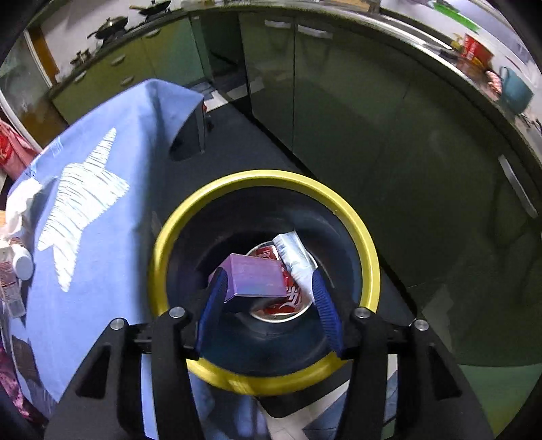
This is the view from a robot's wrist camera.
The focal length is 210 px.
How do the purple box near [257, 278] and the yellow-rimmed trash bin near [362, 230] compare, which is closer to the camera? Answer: the yellow-rimmed trash bin
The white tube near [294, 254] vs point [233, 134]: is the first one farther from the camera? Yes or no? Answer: no
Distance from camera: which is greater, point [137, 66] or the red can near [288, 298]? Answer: point [137, 66]
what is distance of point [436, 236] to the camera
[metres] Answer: 0.441 metres
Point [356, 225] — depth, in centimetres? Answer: 19.9 centimetres
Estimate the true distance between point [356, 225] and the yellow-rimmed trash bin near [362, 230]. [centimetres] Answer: 0.8 centimetres
